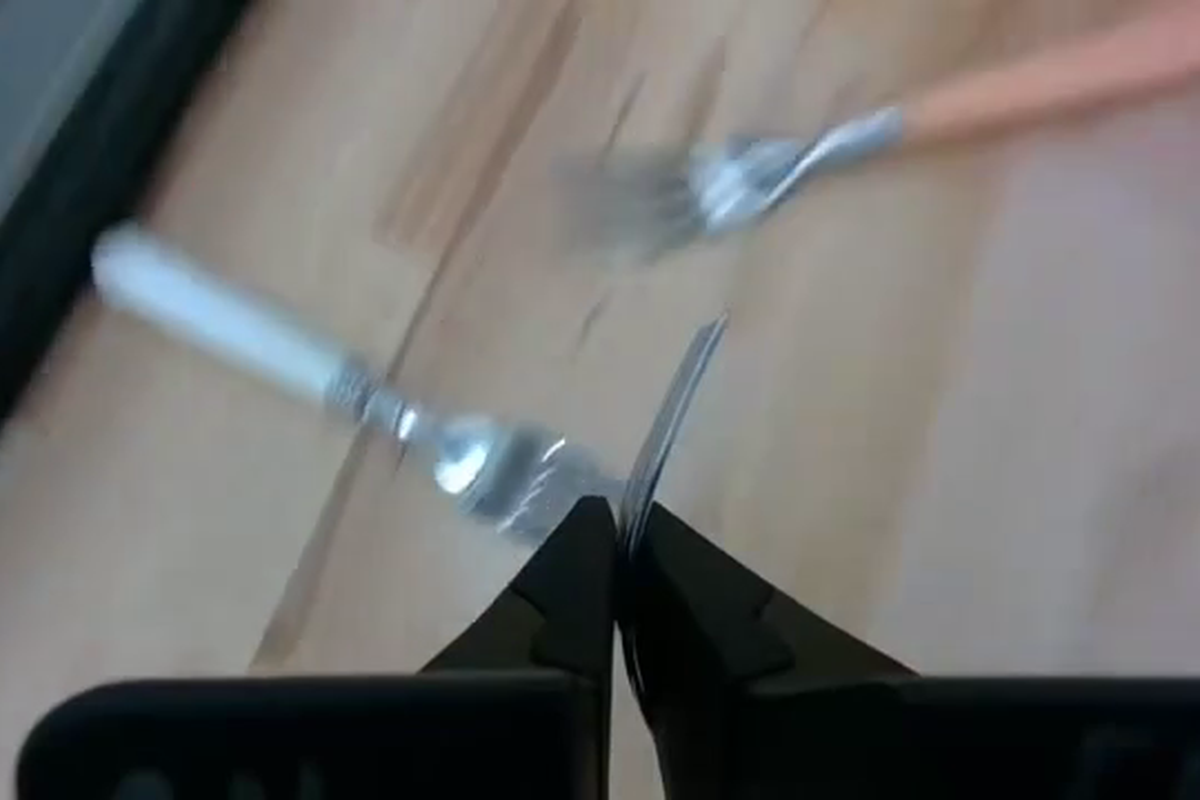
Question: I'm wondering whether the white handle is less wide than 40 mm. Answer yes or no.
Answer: Yes

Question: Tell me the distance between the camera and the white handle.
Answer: About 196 mm

